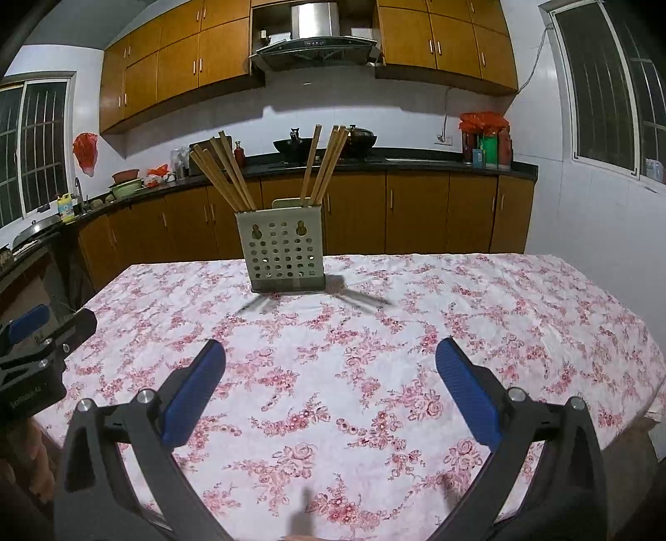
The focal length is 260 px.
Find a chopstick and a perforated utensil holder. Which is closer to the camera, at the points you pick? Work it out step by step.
Chopstick: at (225, 143), depth ≈ 28.4 cm
Perforated utensil holder: at (281, 239), depth ≈ 38.1 cm
Depths: 28.4 < 38.1
Closer to the camera: chopstick
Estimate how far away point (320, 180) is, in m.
0.332
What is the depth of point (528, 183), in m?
1.343
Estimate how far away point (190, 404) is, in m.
0.073
